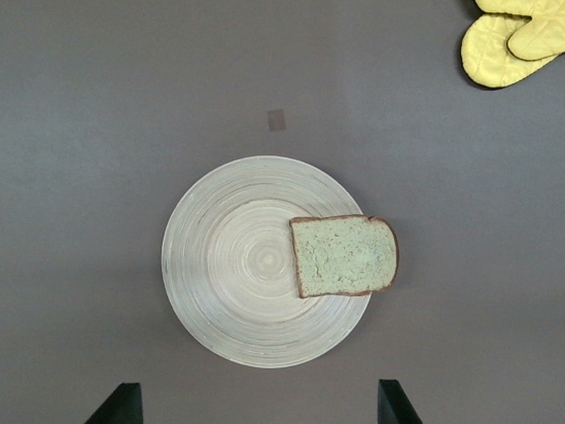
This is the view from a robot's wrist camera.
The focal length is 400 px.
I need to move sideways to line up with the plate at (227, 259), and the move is 7.8 centimetres to the left.
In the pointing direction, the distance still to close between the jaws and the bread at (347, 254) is 37.9 centimetres.
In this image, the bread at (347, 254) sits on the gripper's right.
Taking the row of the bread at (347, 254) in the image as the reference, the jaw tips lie below it.
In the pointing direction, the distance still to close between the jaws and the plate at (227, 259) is 42.6 centimetres.
